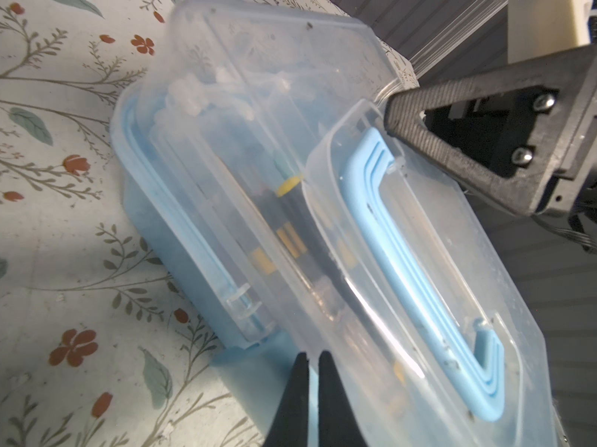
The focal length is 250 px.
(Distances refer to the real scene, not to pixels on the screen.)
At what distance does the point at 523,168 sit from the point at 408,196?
0.174 ft

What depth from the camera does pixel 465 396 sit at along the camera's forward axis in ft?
0.302

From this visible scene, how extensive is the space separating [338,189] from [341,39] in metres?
0.082

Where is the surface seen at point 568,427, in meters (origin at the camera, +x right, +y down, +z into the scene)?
(0.551, 0.390, 0.479)

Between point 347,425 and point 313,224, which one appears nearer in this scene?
point 347,425

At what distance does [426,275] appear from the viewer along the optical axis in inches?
3.95

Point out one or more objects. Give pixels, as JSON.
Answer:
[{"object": "blue clasp", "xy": [248, 363]}]

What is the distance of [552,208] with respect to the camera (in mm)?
121

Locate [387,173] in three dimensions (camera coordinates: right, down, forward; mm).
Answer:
(40, -21, 109)

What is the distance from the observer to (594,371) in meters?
0.445

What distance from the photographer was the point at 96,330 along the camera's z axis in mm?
136

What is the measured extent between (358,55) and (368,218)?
0.090 m

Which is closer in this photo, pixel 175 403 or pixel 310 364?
pixel 310 364

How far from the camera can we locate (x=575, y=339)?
465 millimetres

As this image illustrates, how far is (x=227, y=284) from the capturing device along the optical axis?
107 mm

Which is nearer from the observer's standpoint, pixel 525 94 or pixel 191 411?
pixel 525 94

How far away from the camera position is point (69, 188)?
0.148m

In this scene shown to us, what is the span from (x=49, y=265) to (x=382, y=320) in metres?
0.162
